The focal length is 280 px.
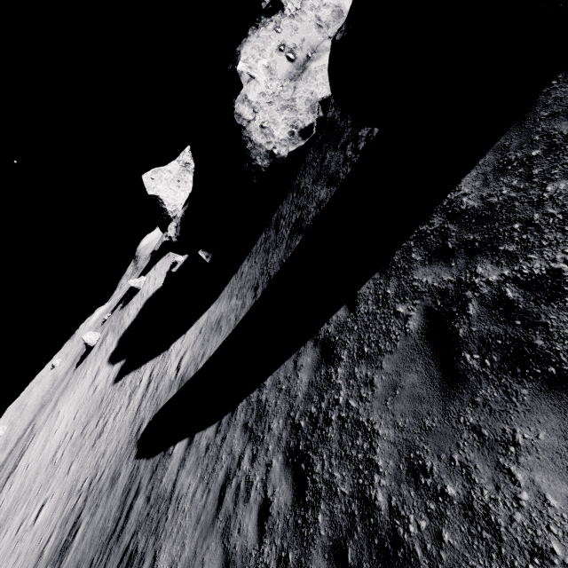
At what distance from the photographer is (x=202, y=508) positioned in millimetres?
6582

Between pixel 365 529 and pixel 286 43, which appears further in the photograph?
pixel 286 43

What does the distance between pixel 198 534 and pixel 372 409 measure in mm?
5280

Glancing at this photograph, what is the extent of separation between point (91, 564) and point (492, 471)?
1464 centimetres

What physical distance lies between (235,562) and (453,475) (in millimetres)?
4246

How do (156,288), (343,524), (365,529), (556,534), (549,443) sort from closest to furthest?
(556,534) < (549,443) < (365,529) < (343,524) < (156,288)

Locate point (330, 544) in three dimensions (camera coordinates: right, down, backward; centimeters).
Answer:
(56, 313, -341)

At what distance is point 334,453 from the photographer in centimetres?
413

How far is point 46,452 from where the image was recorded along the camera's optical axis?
2630 centimetres

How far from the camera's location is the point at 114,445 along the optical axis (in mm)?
17156

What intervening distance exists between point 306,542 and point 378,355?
2.66m

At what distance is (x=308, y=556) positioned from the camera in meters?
3.60

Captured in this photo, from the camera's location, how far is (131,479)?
12.3m

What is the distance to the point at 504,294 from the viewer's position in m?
3.12

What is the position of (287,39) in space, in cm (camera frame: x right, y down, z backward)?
(20, -1240, -1440)

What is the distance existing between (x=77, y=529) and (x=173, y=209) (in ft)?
93.1

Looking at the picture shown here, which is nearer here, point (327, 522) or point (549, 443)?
point (549, 443)

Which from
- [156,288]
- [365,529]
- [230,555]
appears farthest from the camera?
[156,288]

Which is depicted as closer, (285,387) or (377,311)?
(377,311)

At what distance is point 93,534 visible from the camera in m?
11.9

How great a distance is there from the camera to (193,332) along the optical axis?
61.9 feet

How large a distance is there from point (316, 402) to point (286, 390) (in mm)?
1276

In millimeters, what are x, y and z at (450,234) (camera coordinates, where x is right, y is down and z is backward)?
(2529, -749, -4316)
